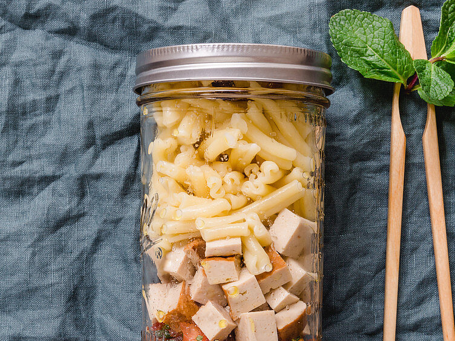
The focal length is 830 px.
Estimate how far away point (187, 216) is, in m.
0.357
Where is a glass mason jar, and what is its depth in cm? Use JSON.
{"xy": [232, 243], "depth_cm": 35.2}
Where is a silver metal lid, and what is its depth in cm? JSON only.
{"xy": [233, 64], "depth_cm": 35.9}
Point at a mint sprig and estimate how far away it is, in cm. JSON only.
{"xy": [422, 74], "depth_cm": 40.9}
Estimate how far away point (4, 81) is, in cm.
43.0
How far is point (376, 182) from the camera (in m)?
0.427
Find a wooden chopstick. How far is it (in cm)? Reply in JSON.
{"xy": [392, 248], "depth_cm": 42.2}
